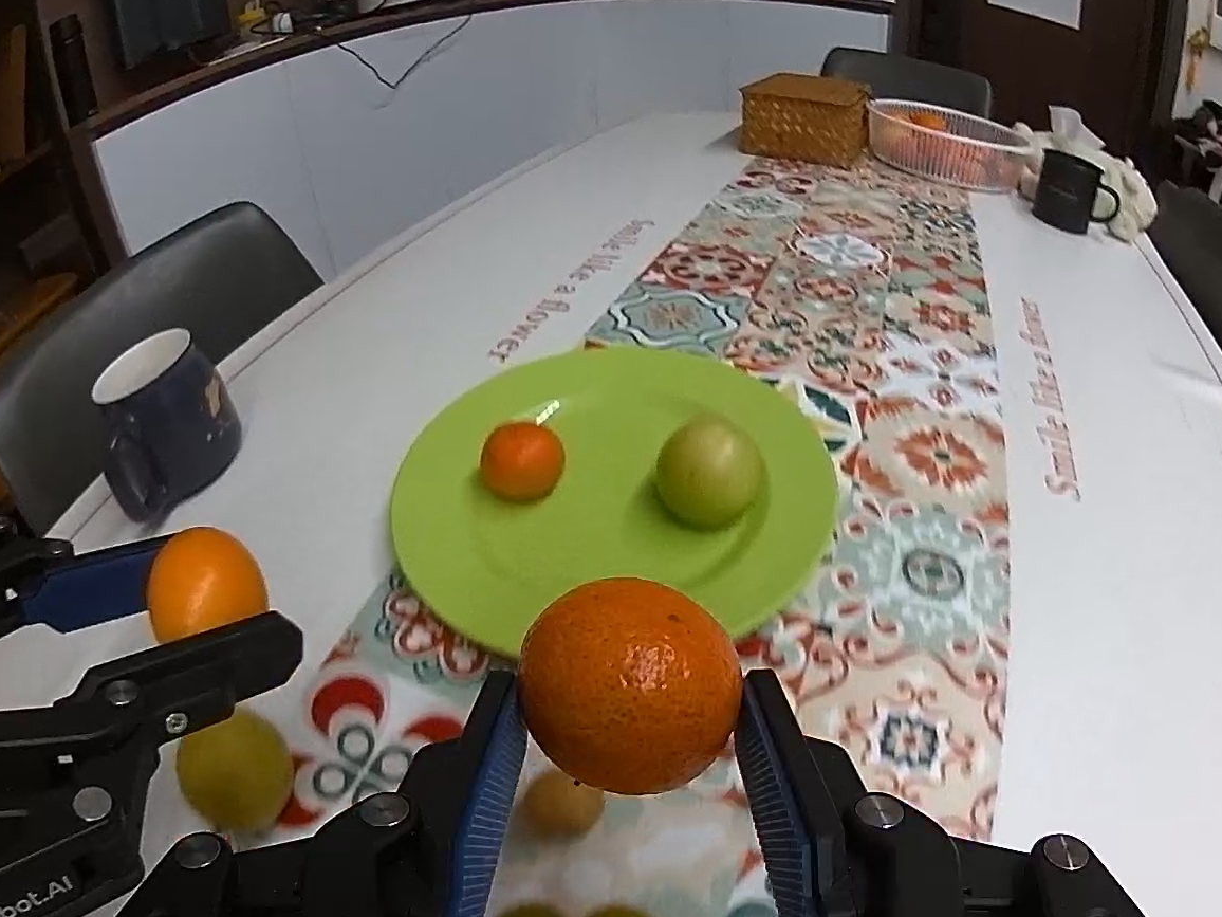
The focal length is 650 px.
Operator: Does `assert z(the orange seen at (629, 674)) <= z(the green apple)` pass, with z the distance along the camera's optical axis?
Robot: yes
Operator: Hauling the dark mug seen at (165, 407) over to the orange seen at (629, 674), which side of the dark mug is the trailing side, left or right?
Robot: left
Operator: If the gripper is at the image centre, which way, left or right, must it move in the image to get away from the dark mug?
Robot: right
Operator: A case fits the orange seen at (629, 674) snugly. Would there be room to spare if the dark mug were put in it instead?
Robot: no
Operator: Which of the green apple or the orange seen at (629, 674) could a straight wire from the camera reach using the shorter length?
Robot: the orange
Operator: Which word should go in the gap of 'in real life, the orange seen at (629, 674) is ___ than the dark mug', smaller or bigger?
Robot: smaller
